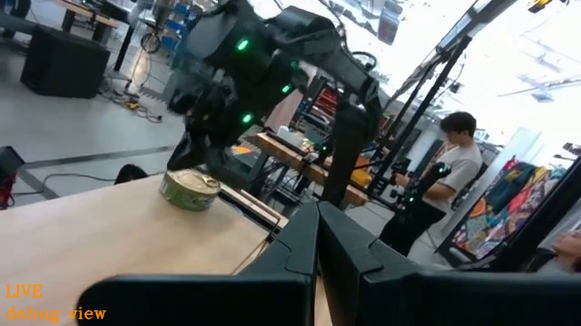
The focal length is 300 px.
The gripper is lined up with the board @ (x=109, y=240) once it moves 8.1 inches left and 5.0 inches down.
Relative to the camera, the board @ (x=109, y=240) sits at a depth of 12.2 inches.
